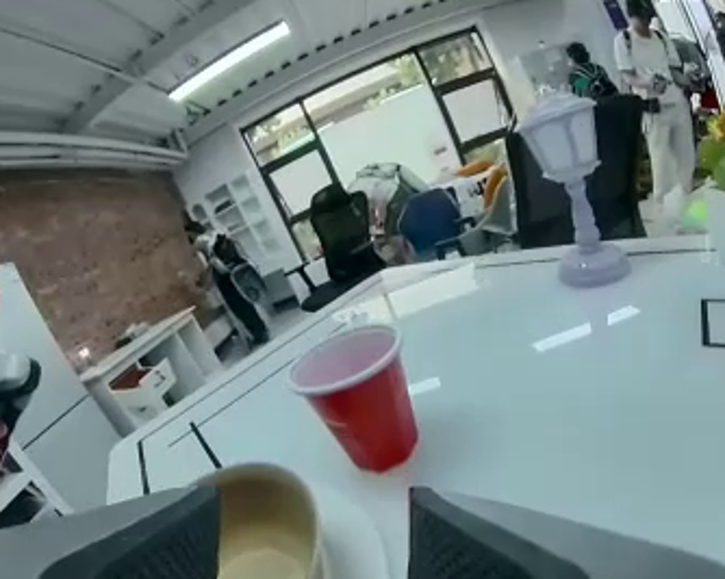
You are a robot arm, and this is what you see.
Can you estimate how far pixel (181, 302) is from the bowl at (259, 577)? Give it in m.
~3.75 meters
Can you estimate how far pixel (44, 439) is from pixel (320, 181)? Give it in m.
~4.07 meters
Tell me how far into the scene pixel (320, 181) sits, measured from the camera. Give it in m.
~4.32 meters
what is distance of the bowl at (259, 577) to the camera
Give it in m.
~0.12 meters
So which is further, pixel (331, 250) or pixel (181, 302)?
pixel (181, 302)
What's the z-distance of pixel (192, 458) from the camera? Give it in m.
~0.27 meters
